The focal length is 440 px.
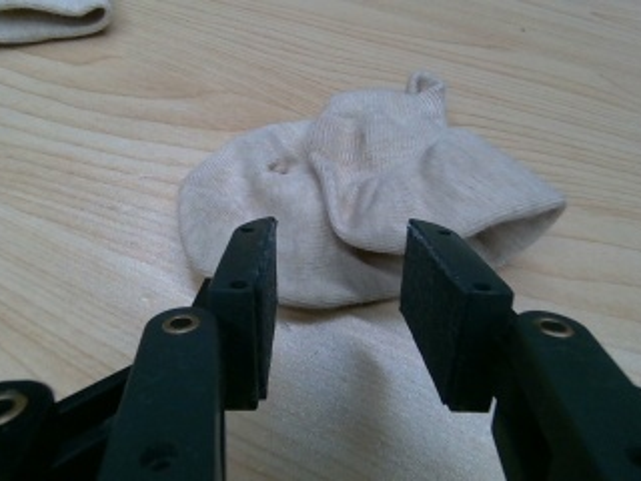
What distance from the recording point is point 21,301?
0.121m

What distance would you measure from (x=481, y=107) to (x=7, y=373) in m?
0.196

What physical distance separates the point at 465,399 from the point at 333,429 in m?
0.047

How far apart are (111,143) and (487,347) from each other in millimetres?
147

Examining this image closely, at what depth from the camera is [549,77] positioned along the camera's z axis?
0.687ft

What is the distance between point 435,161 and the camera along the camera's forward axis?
13.2 cm

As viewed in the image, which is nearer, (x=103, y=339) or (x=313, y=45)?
(x=103, y=339)

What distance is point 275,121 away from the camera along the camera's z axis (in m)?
0.174

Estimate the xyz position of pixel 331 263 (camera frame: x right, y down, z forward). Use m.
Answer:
(0.003, 0.007, 0.125)

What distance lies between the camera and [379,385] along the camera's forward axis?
118 mm

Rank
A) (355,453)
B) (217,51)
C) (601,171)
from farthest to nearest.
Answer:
(217,51)
(601,171)
(355,453)

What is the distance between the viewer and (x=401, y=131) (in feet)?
0.470

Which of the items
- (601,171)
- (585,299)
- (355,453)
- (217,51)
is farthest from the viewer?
(217,51)

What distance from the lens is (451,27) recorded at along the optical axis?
8.95 inches

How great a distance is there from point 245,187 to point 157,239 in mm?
34

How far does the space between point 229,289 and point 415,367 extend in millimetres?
71

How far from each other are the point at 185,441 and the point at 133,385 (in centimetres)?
1.2

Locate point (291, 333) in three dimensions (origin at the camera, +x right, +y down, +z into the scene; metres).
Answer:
(-0.008, 0.027, 0.124)

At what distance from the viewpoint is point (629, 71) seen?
218mm

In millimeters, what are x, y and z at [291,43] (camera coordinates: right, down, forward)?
(-14, -94, 206)

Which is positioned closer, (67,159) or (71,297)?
(71,297)

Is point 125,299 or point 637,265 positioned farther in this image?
point 637,265

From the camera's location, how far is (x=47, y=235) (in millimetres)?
134
